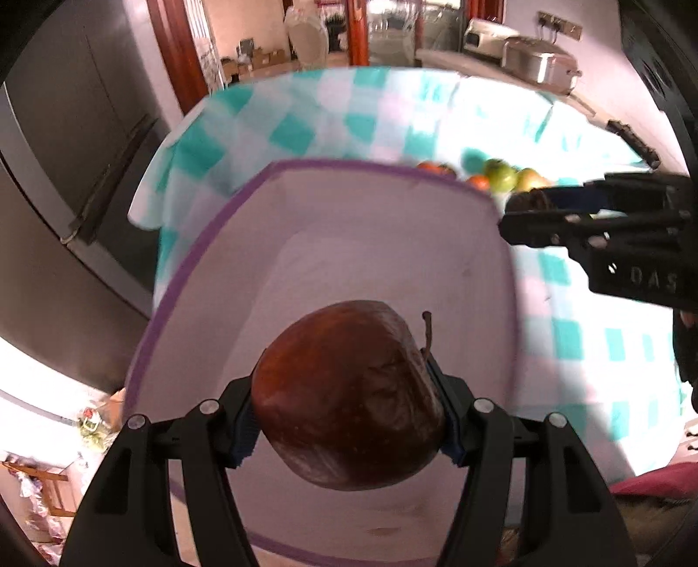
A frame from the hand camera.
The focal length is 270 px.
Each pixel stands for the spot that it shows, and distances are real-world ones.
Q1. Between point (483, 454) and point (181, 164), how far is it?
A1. 313 mm

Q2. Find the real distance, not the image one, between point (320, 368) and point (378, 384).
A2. 17 mm

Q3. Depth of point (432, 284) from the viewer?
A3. 303 mm

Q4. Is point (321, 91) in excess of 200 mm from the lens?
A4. yes

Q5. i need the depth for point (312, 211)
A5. 321 mm

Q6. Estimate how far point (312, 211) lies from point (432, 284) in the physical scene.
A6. 170 mm

